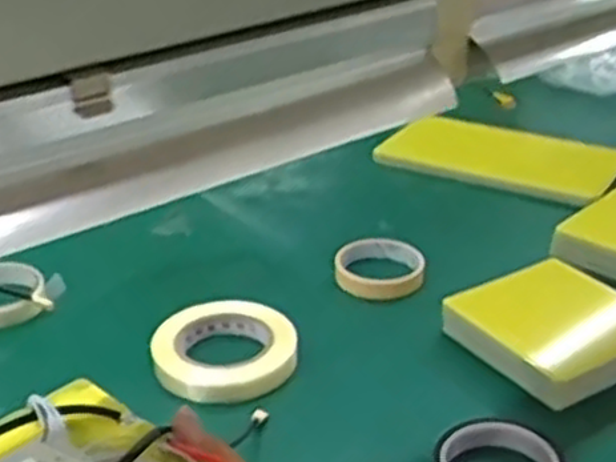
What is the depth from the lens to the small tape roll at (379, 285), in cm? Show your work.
Opposite edges: (333, 269), (426, 269)
Real size across the view ≈ 9.2 cm
Size in pixels = 426 - 333 = 93 px
Focal length ≈ 920 px
Depth = focal length * real size / size in pixels = 920 * 9.2 / 93 = 91.0 cm
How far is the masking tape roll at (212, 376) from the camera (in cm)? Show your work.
Opposite edges: (149, 348), (298, 348)
Real size across the view ≈ 12.9 cm
Size in pixels = 298 - 149 = 149 px
Depth = focal length * real size / size in pixels = 920 * 12.9 / 149 = 79.7 cm
